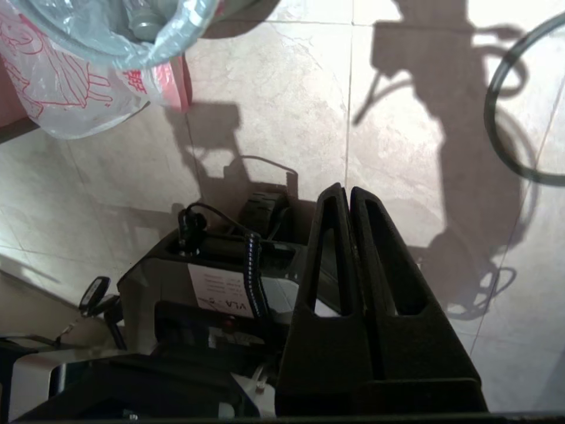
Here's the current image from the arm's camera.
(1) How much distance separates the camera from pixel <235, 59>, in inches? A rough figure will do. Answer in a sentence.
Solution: Pixel <235, 59> sits 25 inches from the camera.
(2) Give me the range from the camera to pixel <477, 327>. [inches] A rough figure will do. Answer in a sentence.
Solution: Seen from the camera, pixel <477, 327> lies at a depth of 31 inches.
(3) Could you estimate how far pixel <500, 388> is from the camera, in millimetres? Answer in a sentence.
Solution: In camera coordinates, pixel <500, 388> has a depth of 857 millimetres.
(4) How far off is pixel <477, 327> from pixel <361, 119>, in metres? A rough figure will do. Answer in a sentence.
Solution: distance from pixel <361, 119> to pixel <477, 327> is roughly 0.53 metres
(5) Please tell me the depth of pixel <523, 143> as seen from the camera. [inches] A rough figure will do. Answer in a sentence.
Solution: Along the camera's viewing axis, pixel <523, 143> is 22 inches out.
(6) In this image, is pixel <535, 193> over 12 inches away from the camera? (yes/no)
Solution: yes
